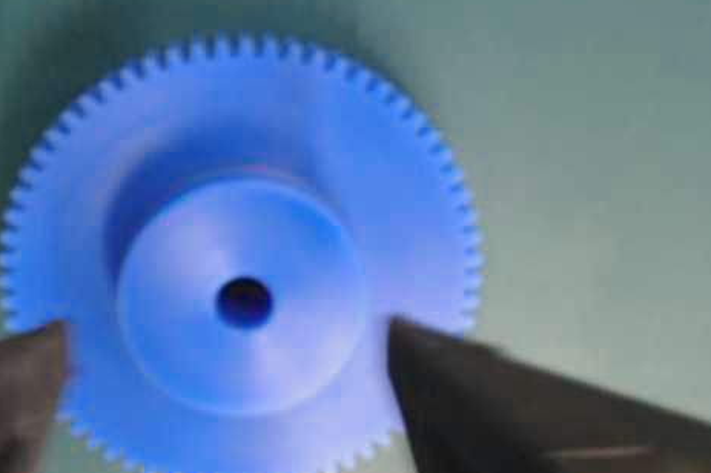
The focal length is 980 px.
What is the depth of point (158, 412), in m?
0.221
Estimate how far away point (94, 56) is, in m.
0.207
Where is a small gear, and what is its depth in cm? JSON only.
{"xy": [240, 301], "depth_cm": 20.9}
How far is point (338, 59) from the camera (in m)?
0.199
